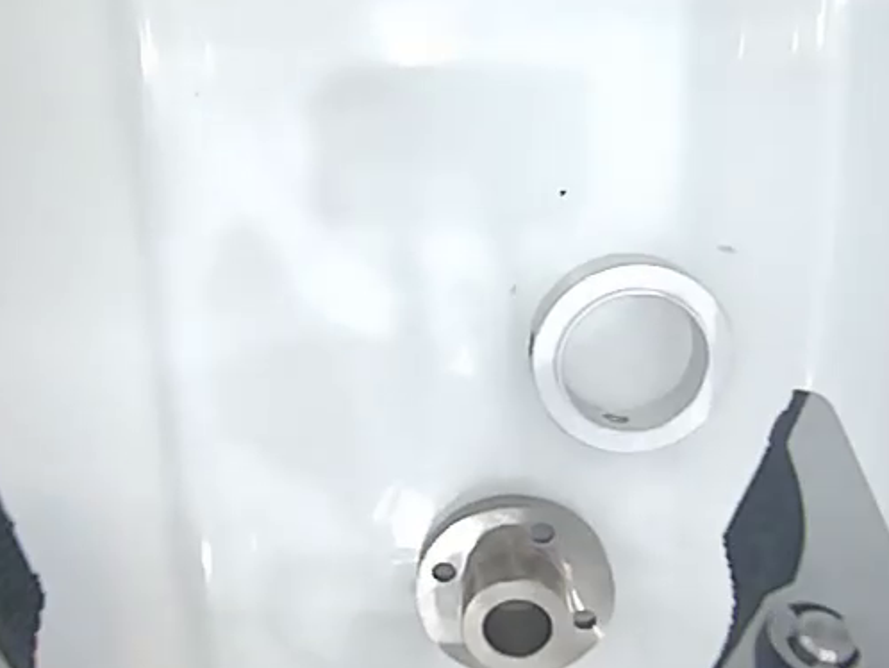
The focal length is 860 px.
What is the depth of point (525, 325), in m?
0.227
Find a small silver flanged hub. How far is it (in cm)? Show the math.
Pixel: (515, 583)
Edge pixels: (416, 587), (613, 587)
Span in pixels = 613 - 416 = 197 px
True span: about 5.5 cm
Distance from the camera = focal length * true span / span in pixels = 860 * 5.5 / 197 = 24.0 cm
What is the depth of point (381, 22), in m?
0.210
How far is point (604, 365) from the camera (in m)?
0.225
